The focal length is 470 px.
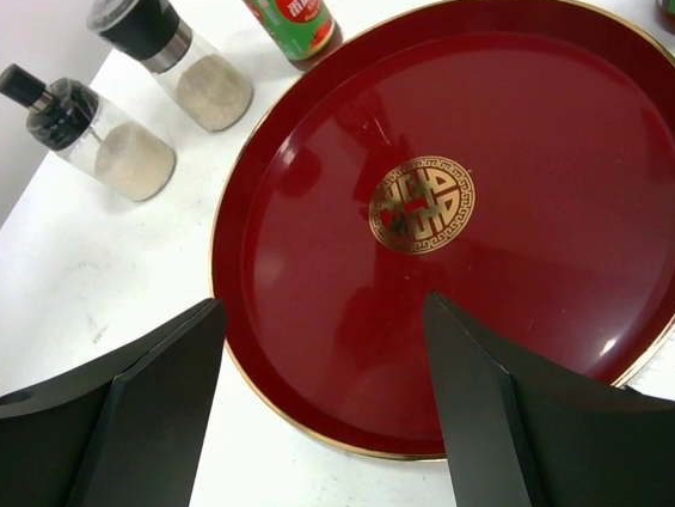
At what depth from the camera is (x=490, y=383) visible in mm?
83

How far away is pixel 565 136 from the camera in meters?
0.27

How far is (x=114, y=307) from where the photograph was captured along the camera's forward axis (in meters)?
0.41

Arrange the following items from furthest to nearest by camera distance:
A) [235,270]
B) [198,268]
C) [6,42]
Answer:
1. [6,42]
2. [198,268]
3. [235,270]

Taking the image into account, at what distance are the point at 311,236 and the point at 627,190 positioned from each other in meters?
0.19

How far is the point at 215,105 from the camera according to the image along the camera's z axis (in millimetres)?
410

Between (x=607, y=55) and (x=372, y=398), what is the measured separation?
0.798 ft

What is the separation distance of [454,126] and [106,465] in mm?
288

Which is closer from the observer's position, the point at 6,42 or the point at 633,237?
the point at 633,237

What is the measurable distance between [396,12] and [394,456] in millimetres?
339

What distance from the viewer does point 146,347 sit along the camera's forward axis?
0.10 metres

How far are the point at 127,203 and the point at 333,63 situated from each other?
0.25 metres

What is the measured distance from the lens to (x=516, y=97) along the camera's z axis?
11.69 inches

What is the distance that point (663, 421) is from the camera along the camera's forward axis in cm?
4.3

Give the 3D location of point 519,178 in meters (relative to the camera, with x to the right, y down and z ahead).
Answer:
(0.107, -0.044, 0.275)

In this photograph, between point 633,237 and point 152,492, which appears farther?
point 633,237

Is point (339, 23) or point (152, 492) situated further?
point (339, 23)

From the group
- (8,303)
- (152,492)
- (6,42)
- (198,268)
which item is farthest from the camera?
(6,42)

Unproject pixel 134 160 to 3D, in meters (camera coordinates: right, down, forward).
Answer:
(-0.181, -0.082, 0.415)

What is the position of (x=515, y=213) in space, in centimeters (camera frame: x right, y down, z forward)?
(10.2, -2.3, 26.8)

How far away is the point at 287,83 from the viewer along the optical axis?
41.8 cm

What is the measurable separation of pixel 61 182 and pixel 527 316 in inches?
20.95

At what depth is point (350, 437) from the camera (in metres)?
0.25
